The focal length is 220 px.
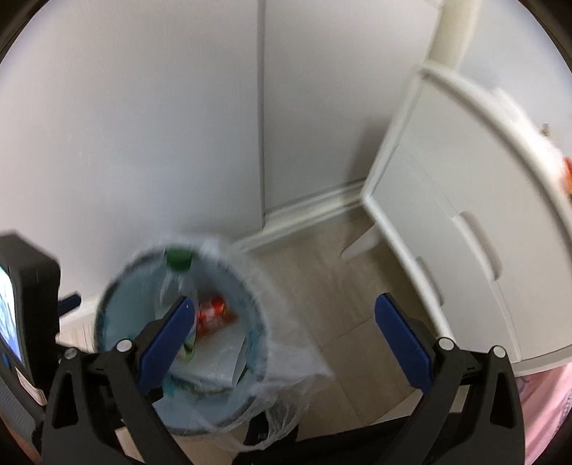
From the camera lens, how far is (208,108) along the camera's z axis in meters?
0.275

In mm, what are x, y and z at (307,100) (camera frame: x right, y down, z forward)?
(39, -229, 340)

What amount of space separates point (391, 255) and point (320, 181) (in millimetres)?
344

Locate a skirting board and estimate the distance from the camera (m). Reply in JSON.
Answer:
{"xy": [307, 211], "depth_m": 0.611}

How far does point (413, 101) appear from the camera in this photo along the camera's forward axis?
0.699 feet

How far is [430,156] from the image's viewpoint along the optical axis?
0.754 feet

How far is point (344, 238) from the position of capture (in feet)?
2.259

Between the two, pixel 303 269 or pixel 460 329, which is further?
pixel 303 269

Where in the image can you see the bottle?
(176, 277)

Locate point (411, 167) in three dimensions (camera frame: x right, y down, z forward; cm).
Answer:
(17.5, -9.2, 26.9)

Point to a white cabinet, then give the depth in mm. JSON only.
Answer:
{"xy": [467, 222], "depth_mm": 206}

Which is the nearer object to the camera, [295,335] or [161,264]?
[295,335]

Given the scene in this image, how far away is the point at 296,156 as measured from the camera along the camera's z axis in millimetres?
447

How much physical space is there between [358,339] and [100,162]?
2.255 feet

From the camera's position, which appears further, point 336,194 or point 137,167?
point 336,194

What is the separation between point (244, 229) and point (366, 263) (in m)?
0.375

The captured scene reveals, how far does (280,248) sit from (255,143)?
35.4cm

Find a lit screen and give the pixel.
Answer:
(3, 305)

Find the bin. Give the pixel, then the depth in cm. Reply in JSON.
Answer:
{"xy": [115, 288], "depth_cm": 25.5}

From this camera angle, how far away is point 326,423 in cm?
41.4

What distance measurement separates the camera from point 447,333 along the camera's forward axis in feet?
0.874

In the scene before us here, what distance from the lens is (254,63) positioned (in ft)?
0.809
